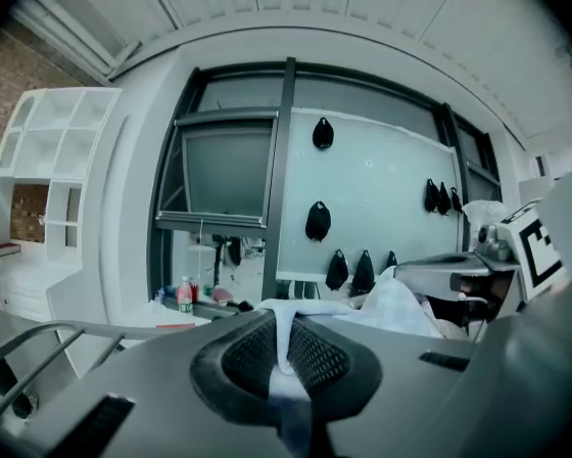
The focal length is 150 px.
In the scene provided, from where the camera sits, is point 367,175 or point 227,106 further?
point 227,106

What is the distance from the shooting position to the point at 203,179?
3.729 ft

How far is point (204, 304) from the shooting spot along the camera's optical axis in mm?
1056

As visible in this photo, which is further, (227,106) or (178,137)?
(227,106)

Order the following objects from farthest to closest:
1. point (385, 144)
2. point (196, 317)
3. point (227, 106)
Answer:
point (227, 106), point (385, 144), point (196, 317)

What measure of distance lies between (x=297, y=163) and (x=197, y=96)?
1258 millimetres

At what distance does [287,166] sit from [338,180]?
14.10 inches

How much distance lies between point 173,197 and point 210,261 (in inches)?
23.63

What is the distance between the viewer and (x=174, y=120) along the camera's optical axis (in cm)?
92.9

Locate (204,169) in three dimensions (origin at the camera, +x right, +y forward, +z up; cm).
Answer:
(-65.4, 112.2, 48.8)

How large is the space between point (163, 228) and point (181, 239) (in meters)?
0.234

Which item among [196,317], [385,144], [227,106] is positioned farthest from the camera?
[227,106]

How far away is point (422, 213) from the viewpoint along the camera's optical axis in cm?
98.4

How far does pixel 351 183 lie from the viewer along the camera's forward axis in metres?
0.997

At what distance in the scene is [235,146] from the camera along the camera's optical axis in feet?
3.528

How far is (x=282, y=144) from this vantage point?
90.8 cm

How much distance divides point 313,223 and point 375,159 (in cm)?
67.9

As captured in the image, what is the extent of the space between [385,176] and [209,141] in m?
1.374

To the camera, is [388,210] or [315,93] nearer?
[388,210]

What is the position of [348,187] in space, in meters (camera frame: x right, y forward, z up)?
(0.426, 0.997, 0.282)

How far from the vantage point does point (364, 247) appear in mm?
988

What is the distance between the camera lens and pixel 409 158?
39.06 inches

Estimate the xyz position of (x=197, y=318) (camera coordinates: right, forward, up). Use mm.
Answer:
(-603, 882, -614)
